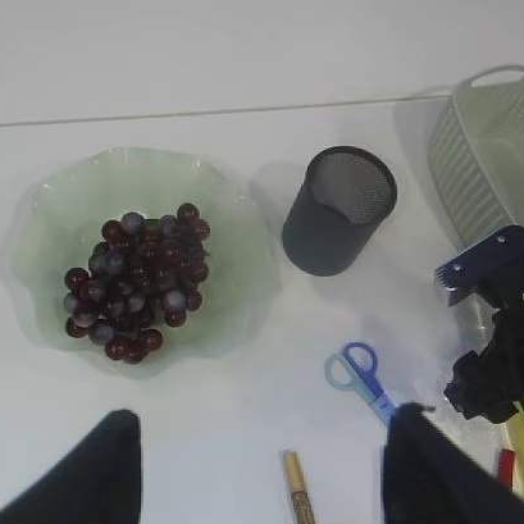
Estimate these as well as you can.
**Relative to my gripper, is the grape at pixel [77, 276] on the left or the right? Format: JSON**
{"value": "left"}

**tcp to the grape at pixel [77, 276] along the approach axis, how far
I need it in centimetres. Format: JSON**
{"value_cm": 35.6}

